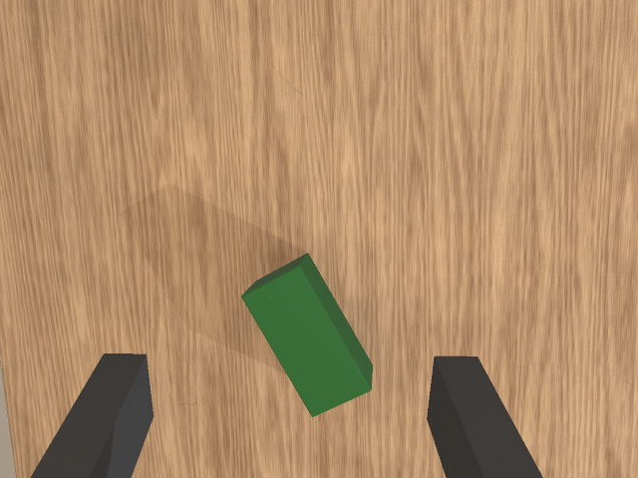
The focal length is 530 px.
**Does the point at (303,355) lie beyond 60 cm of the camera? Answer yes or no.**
No

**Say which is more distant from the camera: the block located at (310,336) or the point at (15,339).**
point at (15,339)

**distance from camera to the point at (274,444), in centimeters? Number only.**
30.4

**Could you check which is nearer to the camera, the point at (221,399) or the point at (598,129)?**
point at (598,129)

